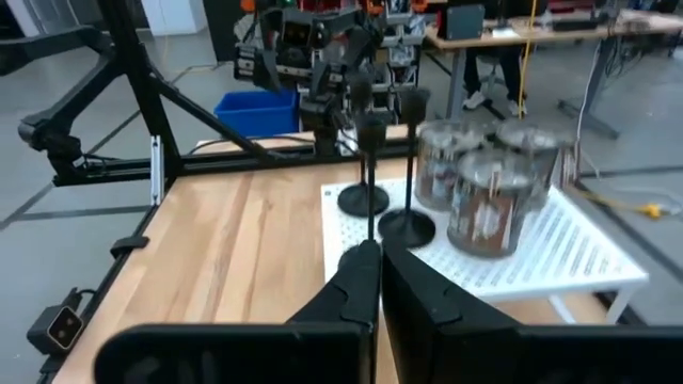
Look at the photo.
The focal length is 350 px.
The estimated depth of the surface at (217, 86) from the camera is 403.3 centimetres.
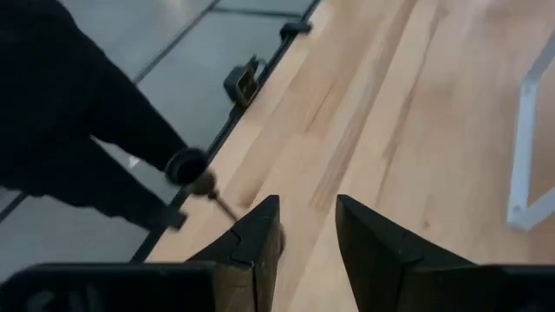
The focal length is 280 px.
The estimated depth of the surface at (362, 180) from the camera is 34.9 centimetres.
